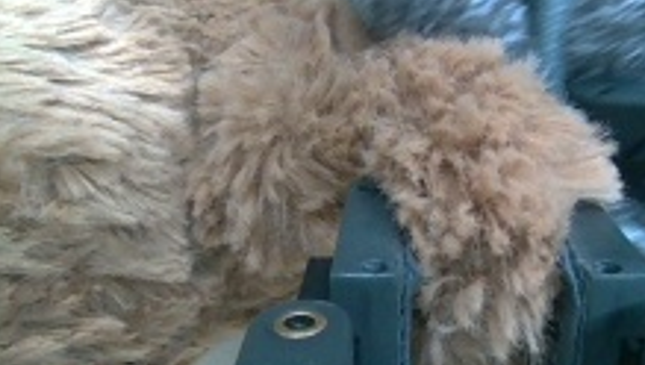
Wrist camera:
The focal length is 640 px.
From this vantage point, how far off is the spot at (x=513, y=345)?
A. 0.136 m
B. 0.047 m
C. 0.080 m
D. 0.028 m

C

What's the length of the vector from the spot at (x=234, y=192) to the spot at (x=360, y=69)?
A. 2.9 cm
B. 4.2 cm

A

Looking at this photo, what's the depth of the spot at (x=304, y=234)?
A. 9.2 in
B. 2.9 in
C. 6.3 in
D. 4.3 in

D

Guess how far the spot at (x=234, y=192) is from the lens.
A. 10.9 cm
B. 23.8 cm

A

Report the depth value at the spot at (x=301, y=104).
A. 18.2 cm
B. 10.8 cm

B

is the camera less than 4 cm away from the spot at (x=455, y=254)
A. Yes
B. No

B

